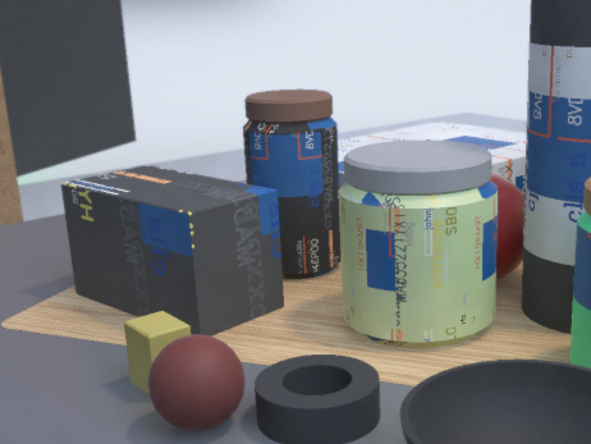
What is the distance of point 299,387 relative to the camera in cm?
41.9

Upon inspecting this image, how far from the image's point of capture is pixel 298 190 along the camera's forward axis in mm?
575

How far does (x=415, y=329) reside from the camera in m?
0.47

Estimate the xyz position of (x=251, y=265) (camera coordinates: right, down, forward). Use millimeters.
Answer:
(-26, 25, 522)

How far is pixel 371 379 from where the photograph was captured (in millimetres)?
400

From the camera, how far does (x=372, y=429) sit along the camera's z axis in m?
0.39

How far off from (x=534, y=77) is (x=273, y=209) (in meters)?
0.17

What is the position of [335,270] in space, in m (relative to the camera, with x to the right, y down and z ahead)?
(0.028, 0.033, 0.611)

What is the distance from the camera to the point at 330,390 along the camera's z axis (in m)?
0.42

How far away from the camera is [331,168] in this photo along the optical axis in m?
0.58

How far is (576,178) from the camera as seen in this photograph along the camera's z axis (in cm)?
46.0
